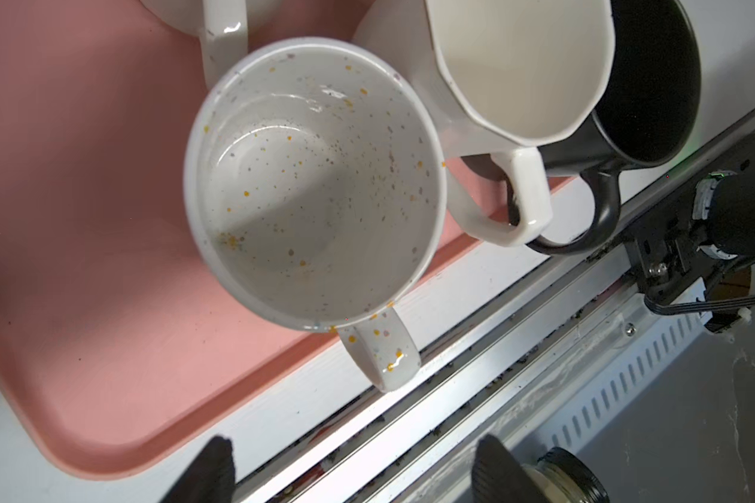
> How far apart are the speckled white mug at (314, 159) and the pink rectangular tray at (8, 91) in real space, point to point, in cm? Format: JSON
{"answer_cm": 14.0}
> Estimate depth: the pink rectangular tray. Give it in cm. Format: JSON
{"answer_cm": 17.6}
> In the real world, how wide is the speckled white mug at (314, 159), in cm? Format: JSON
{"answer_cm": 8.7}
